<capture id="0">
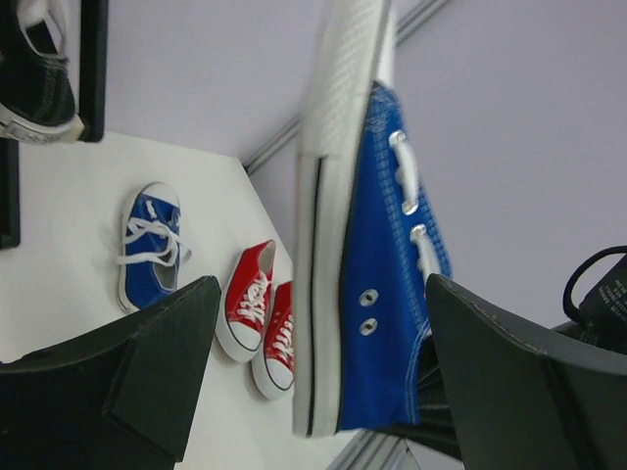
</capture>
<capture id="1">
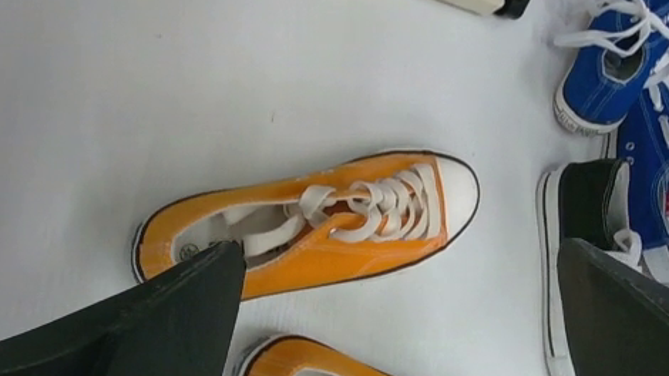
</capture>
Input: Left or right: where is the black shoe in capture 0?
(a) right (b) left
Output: b
